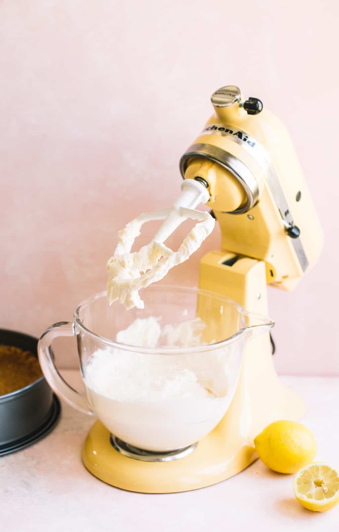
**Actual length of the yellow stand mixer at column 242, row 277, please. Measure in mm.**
485

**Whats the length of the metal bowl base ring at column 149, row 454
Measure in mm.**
98

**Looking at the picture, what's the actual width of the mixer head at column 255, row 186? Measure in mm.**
120

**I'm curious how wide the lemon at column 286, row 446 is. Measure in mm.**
64

